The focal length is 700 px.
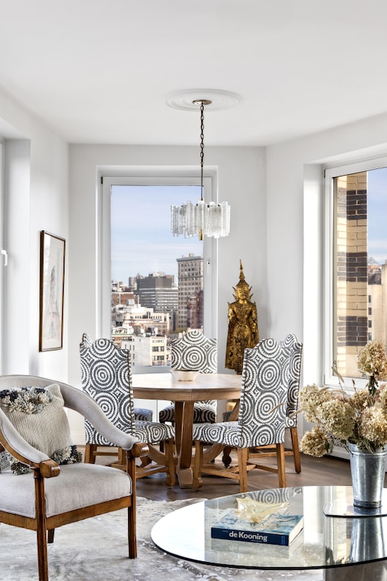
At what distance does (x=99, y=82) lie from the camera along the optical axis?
15.1 ft

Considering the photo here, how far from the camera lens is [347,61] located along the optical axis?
4.17 metres

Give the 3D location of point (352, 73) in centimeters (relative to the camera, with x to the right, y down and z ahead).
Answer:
(101, -137, 439)

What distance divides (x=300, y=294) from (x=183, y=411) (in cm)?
178

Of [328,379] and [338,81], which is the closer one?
[338,81]

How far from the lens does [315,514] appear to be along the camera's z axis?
276cm

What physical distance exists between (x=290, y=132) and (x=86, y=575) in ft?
13.4

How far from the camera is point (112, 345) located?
15.0ft

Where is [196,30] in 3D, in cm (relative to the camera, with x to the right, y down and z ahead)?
(2, -137, 367)

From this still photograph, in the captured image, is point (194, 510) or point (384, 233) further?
point (384, 233)

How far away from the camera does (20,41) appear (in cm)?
384

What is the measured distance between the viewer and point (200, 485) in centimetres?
480

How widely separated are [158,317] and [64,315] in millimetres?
924

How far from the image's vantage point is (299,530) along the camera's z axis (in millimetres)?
2507

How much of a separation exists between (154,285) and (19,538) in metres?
3.29

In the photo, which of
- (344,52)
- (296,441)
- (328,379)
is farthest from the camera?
(328,379)

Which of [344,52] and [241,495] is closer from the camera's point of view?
[241,495]

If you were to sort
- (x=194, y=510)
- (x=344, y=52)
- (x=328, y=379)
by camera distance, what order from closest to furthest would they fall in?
(x=194, y=510) → (x=344, y=52) → (x=328, y=379)

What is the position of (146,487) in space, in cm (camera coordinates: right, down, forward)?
(-33, 139, 489)

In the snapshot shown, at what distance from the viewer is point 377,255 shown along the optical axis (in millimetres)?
5767

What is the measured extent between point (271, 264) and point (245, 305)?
0.48 metres

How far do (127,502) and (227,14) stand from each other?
245 centimetres

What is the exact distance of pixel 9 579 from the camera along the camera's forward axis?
10.3 ft
